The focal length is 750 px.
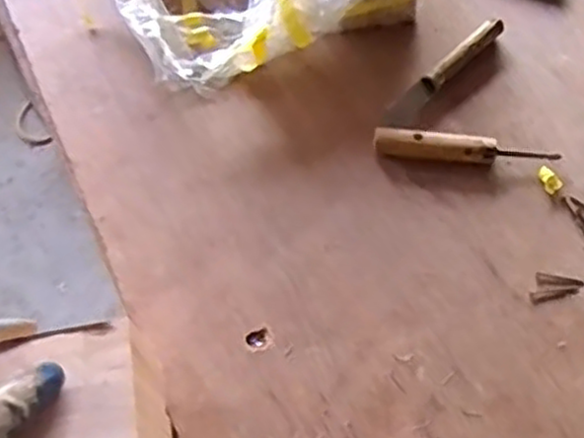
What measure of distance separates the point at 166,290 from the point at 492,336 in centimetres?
30.9

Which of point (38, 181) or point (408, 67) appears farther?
point (38, 181)

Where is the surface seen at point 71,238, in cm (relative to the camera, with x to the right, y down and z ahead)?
(-46.5, 4.1, 163.1)

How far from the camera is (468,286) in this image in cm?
70.0

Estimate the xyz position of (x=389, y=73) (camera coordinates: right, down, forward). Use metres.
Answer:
(0.105, -0.158, 0.811)

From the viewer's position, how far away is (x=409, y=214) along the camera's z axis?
2.436 feet

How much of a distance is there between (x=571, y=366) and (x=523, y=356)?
4.4 centimetres

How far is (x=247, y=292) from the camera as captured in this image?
2.355ft

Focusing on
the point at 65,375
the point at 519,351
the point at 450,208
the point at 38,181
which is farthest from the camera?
the point at 38,181

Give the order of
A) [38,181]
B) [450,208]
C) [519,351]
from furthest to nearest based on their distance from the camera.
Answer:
1. [38,181]
2. [450,208]
3. [519,351]

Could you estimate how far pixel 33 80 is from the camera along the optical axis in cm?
84.7

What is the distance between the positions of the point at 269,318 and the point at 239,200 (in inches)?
5.30

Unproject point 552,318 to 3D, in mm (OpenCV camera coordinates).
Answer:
(243, 92, 687)

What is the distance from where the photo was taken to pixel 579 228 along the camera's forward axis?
72.4 cm

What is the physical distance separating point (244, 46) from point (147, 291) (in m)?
0.268

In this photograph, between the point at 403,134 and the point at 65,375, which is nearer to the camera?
the point at 65,375

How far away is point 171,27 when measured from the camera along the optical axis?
84.1 centimetres

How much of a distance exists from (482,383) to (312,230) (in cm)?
21.9

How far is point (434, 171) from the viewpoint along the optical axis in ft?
2.493

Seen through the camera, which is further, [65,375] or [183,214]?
[183,214]

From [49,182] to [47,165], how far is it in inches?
2.02

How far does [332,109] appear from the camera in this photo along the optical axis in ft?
2.643

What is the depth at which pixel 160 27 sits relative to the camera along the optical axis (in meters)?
0.833
